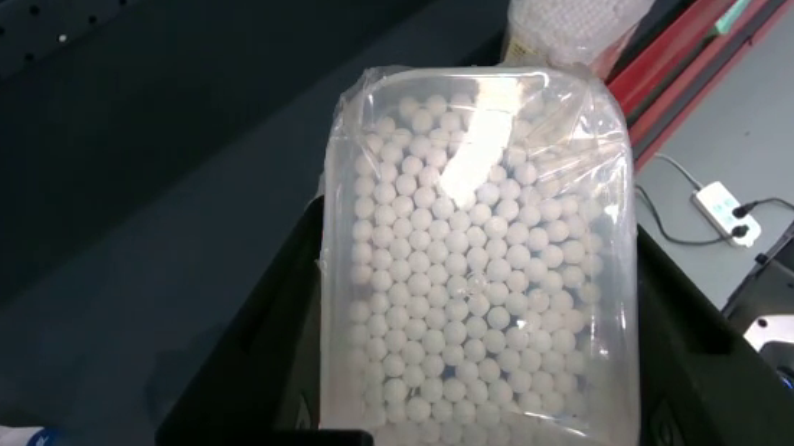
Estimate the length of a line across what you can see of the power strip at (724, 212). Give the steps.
Real span ≈ 18.9 cm
Edges: (702, 188), (752, 242)
Span in the image = √((752 − 702)² + (242 − 188)²) = 74 px
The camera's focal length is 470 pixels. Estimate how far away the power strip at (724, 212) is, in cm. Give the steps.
Depth = focal length × real span / span in the image = 470 × 18.9 / 74 = 120.0 cm
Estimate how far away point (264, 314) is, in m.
0.093
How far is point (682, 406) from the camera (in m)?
0.080
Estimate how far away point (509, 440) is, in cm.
9.8
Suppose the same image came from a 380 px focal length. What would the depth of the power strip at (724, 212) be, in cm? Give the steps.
Depth = focal length × real span / span in the image = 380 × 18.9 / 74 = 97.1 cm
